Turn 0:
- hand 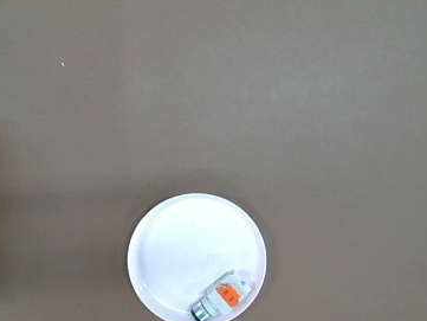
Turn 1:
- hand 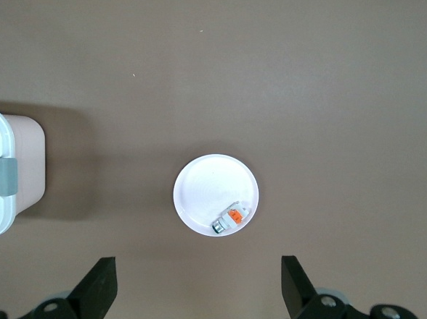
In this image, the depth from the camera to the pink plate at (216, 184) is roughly 0.62 m.
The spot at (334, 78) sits 0.58 m from the camera.
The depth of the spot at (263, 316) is 0.67 m.
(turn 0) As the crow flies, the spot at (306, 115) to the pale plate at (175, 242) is 0.24 m.
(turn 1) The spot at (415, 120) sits 0.59 m from the camera.
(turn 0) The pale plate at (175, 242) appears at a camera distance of 0.61 m.
